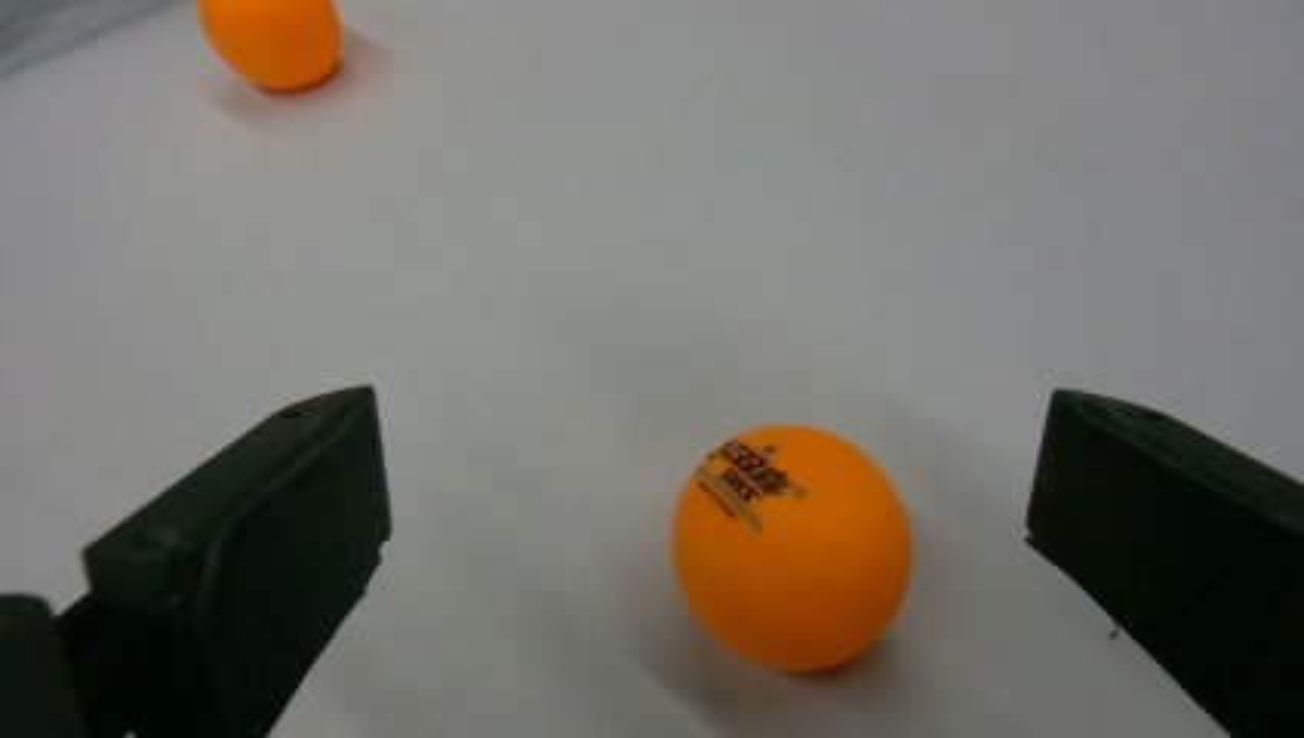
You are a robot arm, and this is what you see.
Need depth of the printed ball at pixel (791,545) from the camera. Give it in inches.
3.8
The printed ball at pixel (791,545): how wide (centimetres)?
3.8
